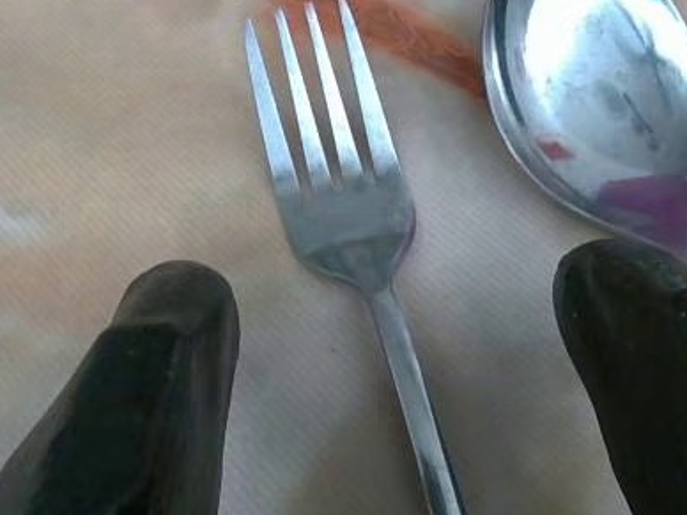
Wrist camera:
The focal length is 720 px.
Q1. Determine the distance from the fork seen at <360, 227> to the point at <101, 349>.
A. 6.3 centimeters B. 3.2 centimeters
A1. A. 6.3 centimeters

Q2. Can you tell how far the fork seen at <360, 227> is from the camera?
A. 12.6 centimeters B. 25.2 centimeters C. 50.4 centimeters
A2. A. 12.6 centimeters

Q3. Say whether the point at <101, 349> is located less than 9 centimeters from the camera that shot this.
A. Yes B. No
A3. A. Yes

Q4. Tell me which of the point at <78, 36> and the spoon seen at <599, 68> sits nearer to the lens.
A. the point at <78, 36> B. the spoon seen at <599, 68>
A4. B. the spoon seen at <599, 68>

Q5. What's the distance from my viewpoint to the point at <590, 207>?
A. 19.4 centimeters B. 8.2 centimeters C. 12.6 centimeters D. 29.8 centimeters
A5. C. 12.6 centimeters

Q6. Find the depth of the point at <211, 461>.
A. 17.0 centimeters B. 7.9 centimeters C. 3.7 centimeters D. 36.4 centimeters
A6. B. 7.9 centimeters

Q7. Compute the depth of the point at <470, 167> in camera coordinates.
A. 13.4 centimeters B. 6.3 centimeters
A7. A. 13.4 centimeters

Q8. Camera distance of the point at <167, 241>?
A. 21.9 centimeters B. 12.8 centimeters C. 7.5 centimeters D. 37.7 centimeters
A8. B. 12.8 centimeters

